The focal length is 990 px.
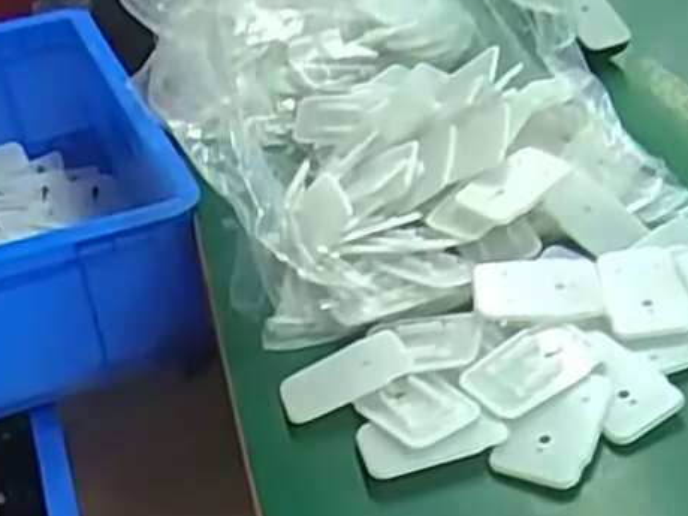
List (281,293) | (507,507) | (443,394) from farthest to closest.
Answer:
(281,293) → (443,394) → (507,507)

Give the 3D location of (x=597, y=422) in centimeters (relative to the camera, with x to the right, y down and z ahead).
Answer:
(11.9, 7.7, 46.3)

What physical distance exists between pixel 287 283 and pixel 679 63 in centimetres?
100.5

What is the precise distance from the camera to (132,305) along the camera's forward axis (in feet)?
2.294

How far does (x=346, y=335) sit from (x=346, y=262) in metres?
0.043

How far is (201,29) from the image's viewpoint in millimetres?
636

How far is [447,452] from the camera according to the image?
46.5 centimetres

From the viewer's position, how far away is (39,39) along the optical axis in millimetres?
869

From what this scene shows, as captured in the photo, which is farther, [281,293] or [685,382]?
[281,293]

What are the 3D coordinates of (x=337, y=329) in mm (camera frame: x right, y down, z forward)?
(-4, 39, 541)

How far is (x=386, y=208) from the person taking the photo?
0.582m

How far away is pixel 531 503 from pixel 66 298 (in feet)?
1.221

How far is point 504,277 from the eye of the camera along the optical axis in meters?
0.531

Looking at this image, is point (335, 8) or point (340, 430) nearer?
point (340, 430)

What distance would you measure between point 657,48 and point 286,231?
1.072m

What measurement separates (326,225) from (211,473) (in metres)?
0.895

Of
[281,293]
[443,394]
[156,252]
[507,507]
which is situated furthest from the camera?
[156,252]

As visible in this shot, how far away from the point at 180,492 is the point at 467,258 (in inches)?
36.36

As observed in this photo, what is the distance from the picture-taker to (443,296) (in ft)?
1.765

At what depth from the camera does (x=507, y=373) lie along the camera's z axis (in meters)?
0.489

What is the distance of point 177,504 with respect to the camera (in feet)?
4.474

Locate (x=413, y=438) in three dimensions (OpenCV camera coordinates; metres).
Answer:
(0.033, 0.086, 0.472)
